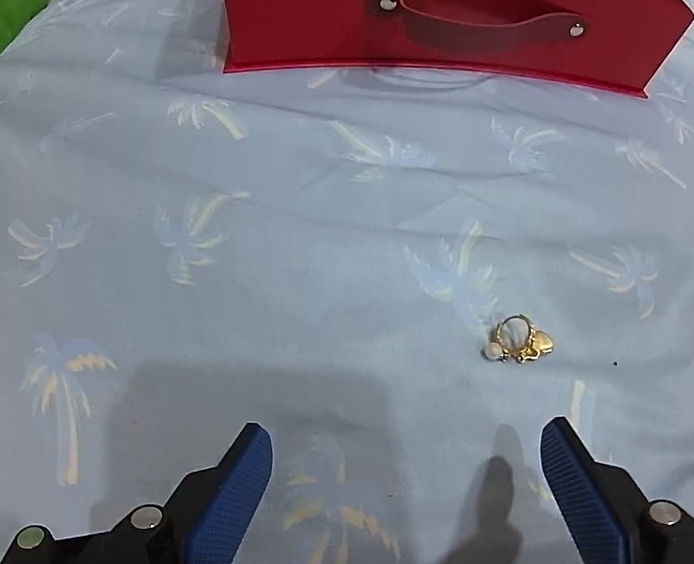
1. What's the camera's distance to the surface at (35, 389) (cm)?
13.2
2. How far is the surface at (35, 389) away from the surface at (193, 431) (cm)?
6.8
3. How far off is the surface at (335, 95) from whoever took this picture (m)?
0.238
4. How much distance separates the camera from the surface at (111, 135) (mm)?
215
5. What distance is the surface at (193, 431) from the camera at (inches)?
5.0
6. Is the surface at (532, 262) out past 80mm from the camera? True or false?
true
